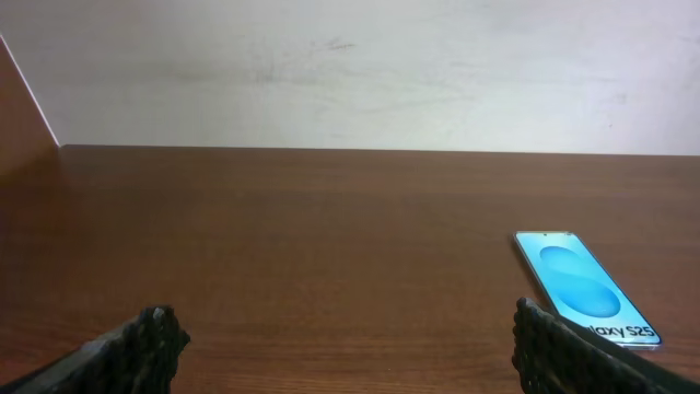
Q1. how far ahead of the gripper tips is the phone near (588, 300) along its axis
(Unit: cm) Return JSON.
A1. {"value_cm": 17.2}

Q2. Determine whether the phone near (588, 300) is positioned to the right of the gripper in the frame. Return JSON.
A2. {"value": true}

